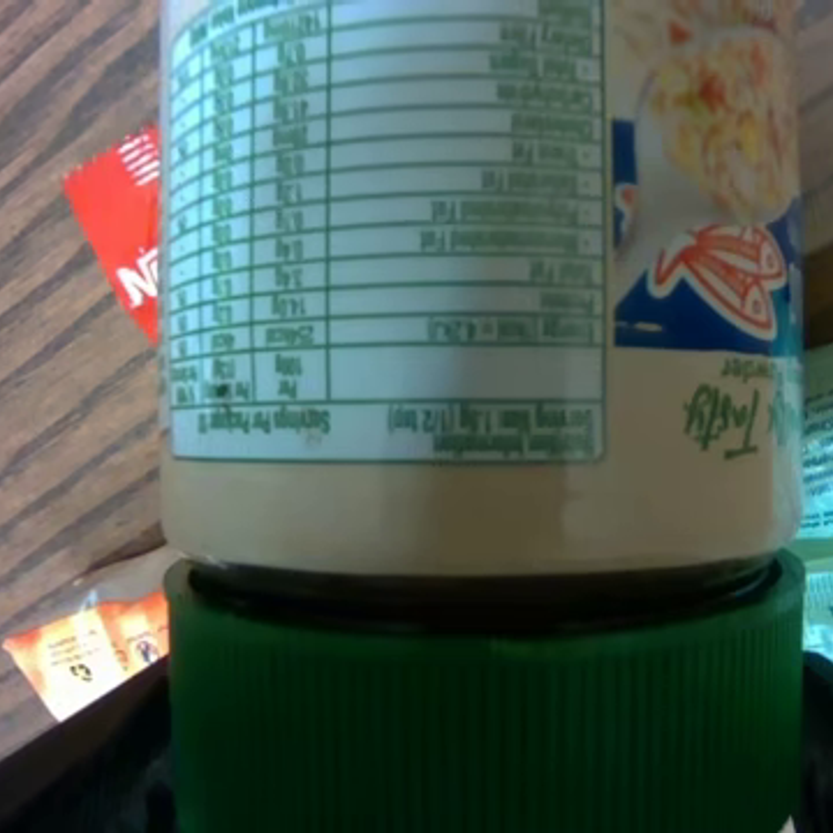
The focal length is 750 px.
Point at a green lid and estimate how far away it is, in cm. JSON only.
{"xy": [477, 681], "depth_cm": 5.8}
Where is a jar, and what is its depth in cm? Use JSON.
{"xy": [466, 276], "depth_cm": 5.6}
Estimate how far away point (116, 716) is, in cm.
7.3
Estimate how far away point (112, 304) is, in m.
0.137
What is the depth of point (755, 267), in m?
0.064
